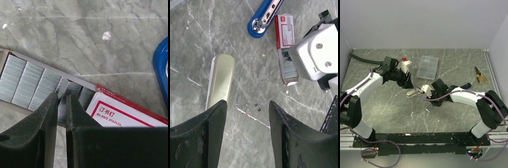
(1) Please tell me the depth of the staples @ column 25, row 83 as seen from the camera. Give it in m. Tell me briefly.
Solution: About 0.151 meters.
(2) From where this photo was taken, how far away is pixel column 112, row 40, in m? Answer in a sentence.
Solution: The camera is 0.146 meters from pixel column 112, row 40.
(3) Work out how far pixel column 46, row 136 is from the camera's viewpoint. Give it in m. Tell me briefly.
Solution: Approximately 0.081 meters.
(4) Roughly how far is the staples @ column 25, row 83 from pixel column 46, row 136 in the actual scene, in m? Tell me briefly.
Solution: Straight line: 0.078 meters.
